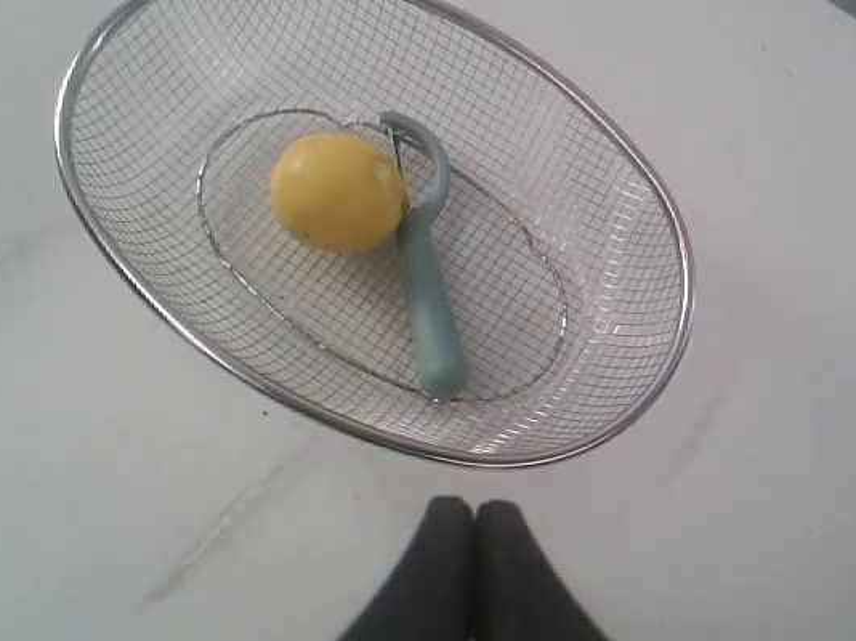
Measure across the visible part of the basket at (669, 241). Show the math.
Physical size ≈ 31.9 cm
Edges: (86, 46), (670, 375)
Size in the image = √((670 - 86)² + (375 - 46)²) = 670 px
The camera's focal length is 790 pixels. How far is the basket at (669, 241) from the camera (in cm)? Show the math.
Depth = focal length × physical size / size in the image = 790 × 31.9 / 670 = 37.6 cm
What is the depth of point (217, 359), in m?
0.29
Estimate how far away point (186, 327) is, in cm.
30.3
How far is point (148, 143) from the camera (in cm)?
43.0
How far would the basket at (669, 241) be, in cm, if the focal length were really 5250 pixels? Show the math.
Depth = focal length × physical size / size in the image = 5250 × 31.9 / 670 = 250.0 cm
